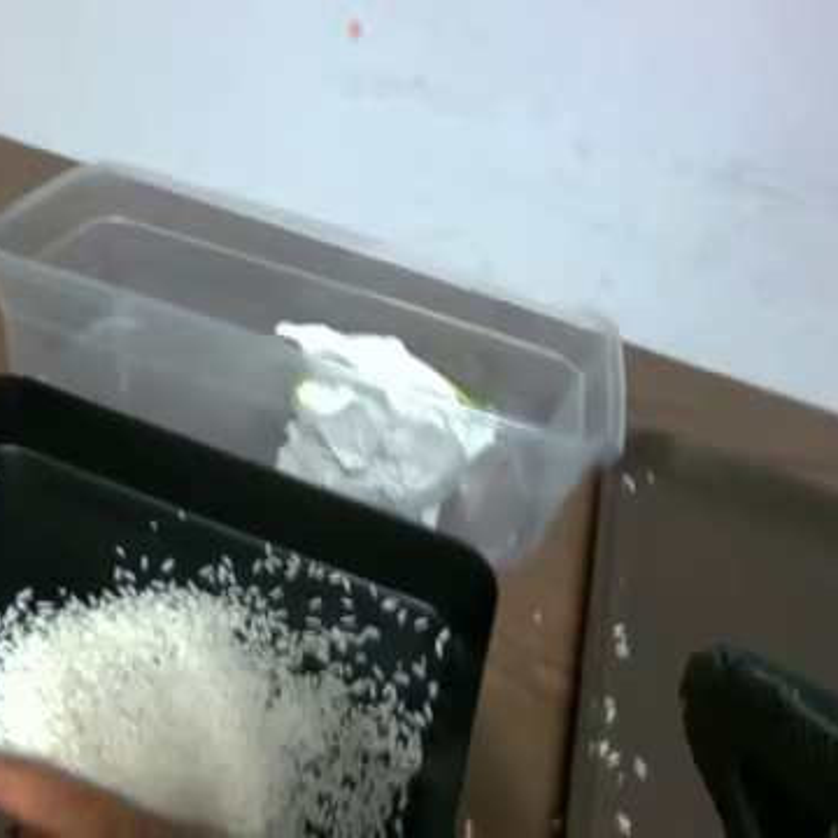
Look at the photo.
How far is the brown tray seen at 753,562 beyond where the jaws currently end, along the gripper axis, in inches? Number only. 10.9
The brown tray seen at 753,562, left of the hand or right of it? right
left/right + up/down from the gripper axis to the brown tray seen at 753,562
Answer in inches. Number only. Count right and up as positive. 9.5, -7.3
